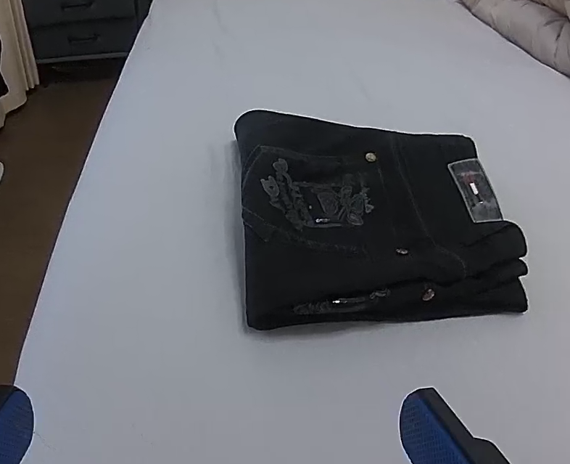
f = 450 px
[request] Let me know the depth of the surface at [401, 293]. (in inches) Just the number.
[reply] 13.3
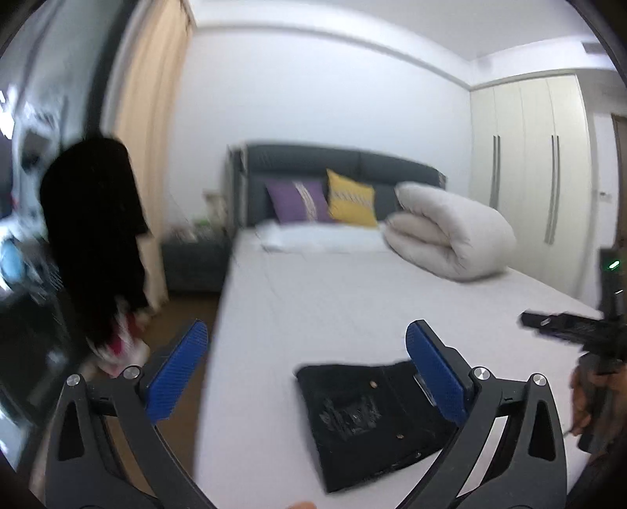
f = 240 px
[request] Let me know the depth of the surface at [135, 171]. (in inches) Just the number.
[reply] 45.1
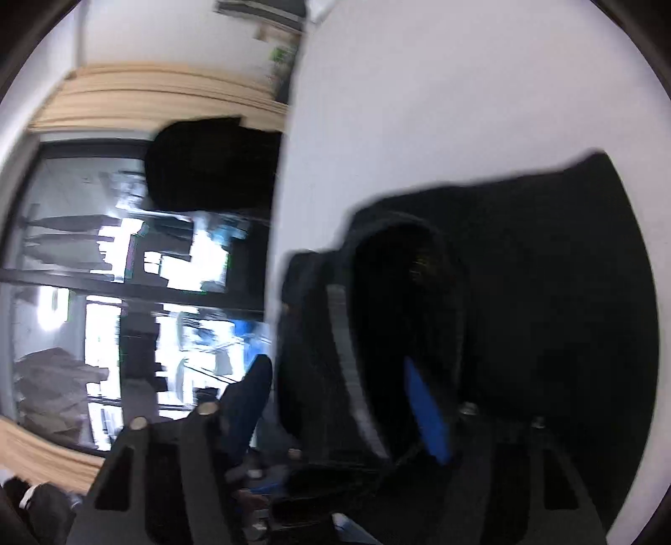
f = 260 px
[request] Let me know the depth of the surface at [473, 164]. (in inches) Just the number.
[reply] 6.0
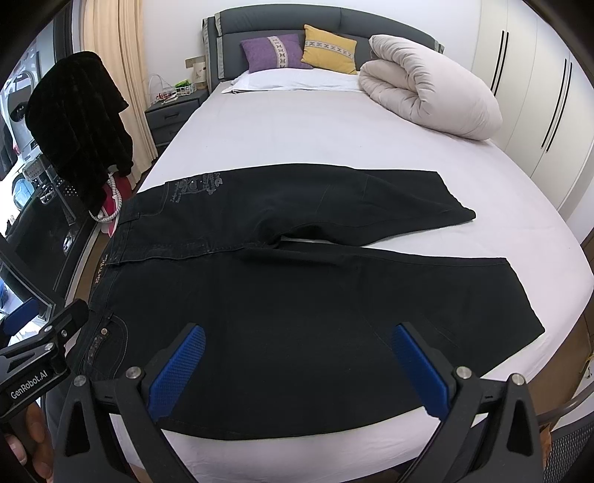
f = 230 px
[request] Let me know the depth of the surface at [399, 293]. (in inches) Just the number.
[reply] 11.0
